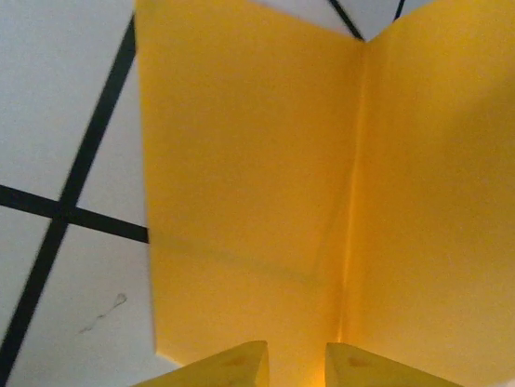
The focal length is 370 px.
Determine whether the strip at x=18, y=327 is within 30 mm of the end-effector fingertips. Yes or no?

no

